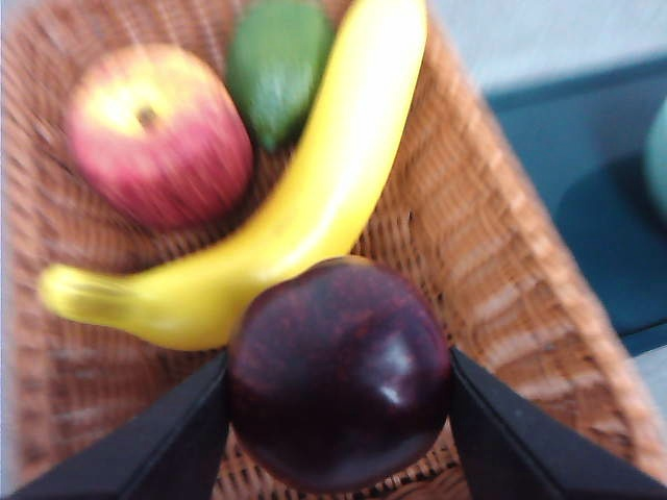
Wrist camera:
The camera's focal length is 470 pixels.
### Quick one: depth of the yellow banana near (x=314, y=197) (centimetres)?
19.3 cm

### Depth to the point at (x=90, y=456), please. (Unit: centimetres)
7.7 cm

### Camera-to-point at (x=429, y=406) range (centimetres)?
9.9 cm

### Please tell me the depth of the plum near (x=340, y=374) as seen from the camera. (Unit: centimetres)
9.4 cm

